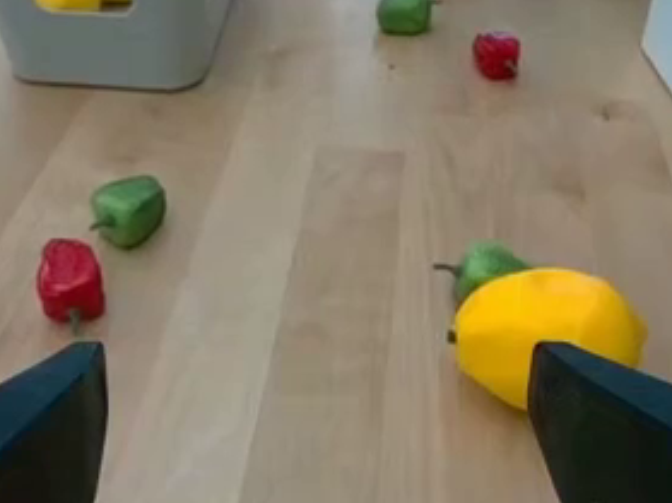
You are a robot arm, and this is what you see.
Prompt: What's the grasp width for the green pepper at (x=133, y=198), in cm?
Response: The green pepper at (x=133, y=198): about 3.4 centimetres.

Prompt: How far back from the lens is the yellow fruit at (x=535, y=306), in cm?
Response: The yellow fruit at (x=535, y=306) sits about 28.4 centimetres away.

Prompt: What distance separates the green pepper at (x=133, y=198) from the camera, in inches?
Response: It's 14.3 inches away.

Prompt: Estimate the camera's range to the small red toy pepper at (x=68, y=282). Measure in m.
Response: 0.326 metres, roughly.

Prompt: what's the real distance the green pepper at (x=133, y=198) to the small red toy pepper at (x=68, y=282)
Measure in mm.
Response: Around 58 millimetres.

